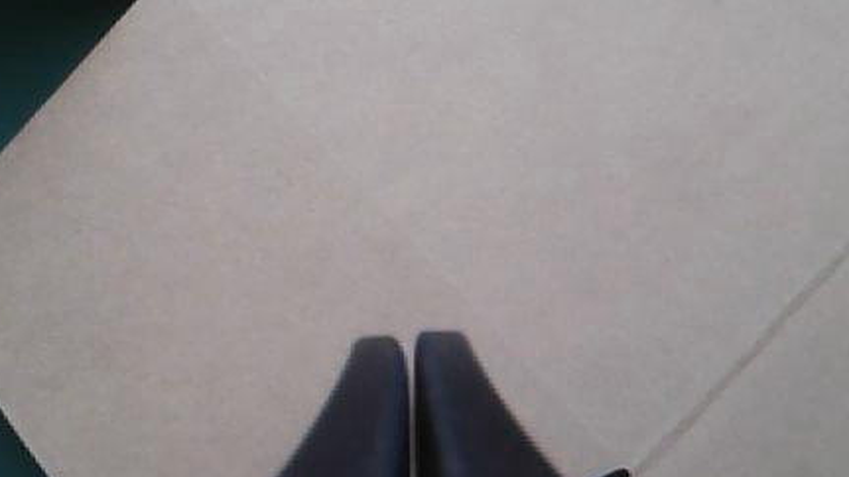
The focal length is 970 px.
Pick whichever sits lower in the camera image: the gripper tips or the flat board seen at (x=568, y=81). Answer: the gripper tips
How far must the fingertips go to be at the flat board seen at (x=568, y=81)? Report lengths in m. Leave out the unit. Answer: 0.177
